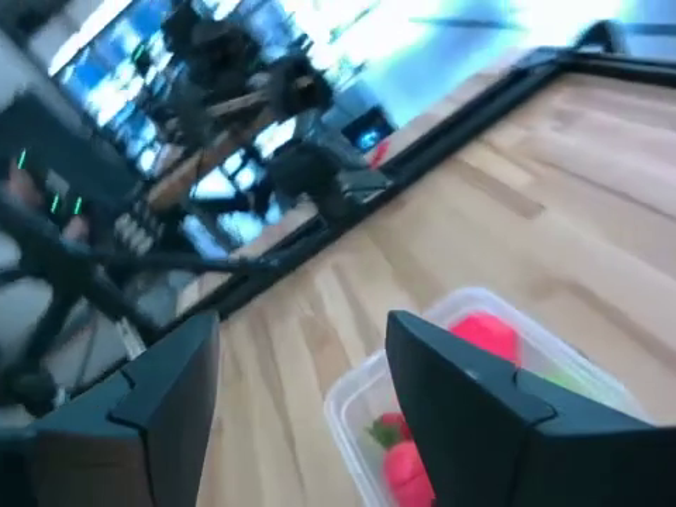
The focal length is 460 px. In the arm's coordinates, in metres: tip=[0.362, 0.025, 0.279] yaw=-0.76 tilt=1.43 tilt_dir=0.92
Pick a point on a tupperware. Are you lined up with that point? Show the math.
Tupperware: at (347, 403)
Going straight down, the gripper lands: below the picture
Offset right in the picture ~ -0.099 m
Offset up in the picture ~ 0.186 m
Picture right, in the arm's axes = (cos(yaw), sin(yaw)) = (cos(-0.76), sin(-0.76)) = (0.725, -0.689)
Picture up, in the arm's axes = (-sin(yaw), cos(yaw)) = (0.689, 0.725)
Move = offset right * picture right + offset up * picture up = -0.099 * (0.725, -0.689) + 0.186 * (0.689, 0.725) = (0.056, 0.203) m
Target = tip + move = (0.362, 0.025) + (0.056, 0.203) = (0.418, 0.228) m
Distance to move = sqrt(0.056**2 + 0.203**2) = 0.211 m
Lined up (within 0.02 m)? 0.211 >= 0.02, so no
